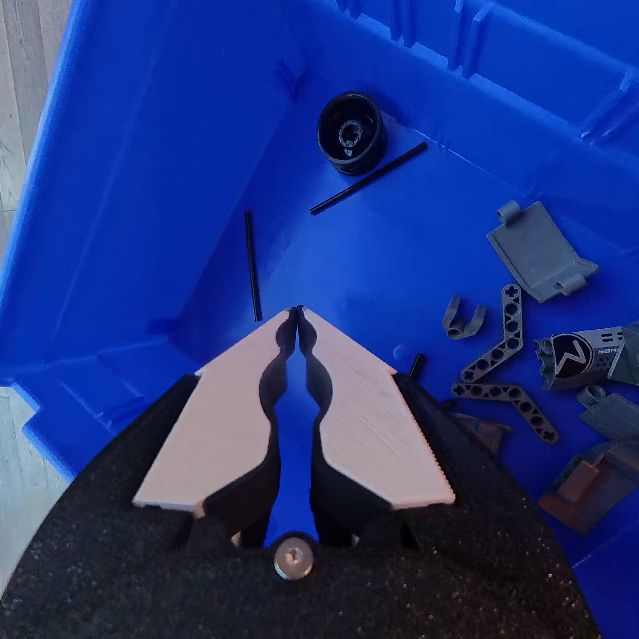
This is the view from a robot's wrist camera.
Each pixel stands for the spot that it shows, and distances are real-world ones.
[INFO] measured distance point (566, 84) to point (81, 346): 22.3 cm
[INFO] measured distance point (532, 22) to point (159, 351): 22.3 cm
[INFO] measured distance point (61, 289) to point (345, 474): 15.2 cm
